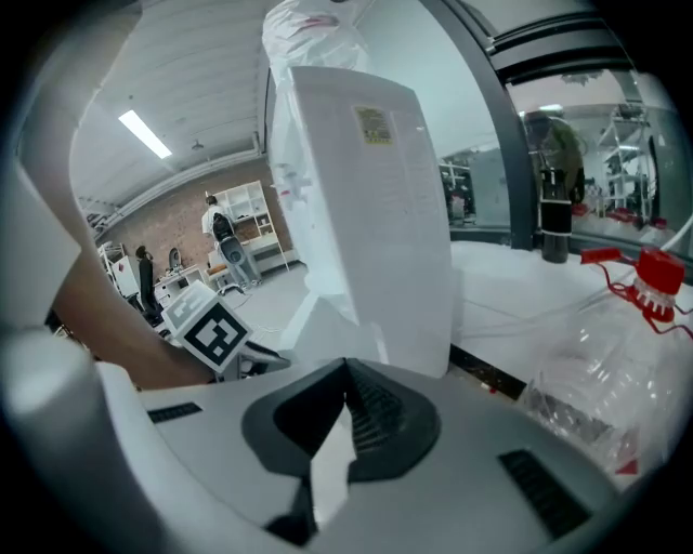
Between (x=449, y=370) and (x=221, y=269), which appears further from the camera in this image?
(x=221, y=269)

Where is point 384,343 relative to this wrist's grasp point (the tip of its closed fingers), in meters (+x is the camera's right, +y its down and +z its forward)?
(0.074, 0.077, 0.199)

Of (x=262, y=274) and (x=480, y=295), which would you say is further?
(x=262, y=274)

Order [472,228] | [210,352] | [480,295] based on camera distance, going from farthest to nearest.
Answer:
[472,228], [480,295], [210,352]

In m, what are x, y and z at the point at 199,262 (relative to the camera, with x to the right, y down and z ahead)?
(-3.079, -0.315, 2.602)

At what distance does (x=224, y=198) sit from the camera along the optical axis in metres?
2.502

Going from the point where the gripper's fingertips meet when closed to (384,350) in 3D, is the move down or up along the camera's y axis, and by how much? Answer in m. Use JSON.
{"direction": "down", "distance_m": 0.095}

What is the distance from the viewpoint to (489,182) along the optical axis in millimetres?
520

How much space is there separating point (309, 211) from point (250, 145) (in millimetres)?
4040

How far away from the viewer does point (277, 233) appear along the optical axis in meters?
3.176

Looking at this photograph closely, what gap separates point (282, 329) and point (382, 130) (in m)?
1.176

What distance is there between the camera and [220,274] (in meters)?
2.577

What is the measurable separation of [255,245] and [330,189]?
3.304m

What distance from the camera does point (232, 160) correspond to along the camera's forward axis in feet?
7.801

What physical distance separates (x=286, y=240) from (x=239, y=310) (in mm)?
2029

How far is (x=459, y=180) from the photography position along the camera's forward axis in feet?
2.184

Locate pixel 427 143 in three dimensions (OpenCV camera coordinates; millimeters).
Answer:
(152, -269, 252)

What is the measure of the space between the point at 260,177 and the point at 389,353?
3.927 meters

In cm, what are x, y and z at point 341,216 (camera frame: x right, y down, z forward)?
(-1.3, -8.4, 21.6)

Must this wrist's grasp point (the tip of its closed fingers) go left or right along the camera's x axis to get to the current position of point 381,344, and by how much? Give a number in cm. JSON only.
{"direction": "right", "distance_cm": 6.8}

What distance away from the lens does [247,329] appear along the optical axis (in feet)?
0.545

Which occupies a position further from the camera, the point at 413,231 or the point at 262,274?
the point at 262,274

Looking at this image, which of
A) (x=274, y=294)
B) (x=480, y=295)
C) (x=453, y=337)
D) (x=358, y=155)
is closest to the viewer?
(x=358, y=155)

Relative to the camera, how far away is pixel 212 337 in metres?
0.130

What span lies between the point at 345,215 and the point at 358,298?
127 millimetres

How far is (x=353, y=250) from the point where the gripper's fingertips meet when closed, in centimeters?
15.9

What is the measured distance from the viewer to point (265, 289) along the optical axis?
214.9 centimetres
